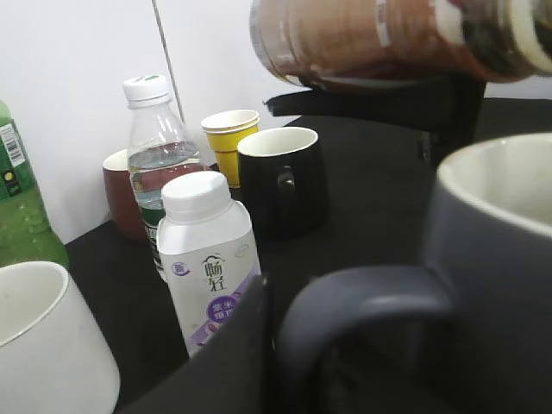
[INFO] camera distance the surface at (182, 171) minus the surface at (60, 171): -117 mm
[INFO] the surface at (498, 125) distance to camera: 589 mm
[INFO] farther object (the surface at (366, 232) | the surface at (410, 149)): the surface at (410, 149)
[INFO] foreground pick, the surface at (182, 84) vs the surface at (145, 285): the surface at (145, 285)
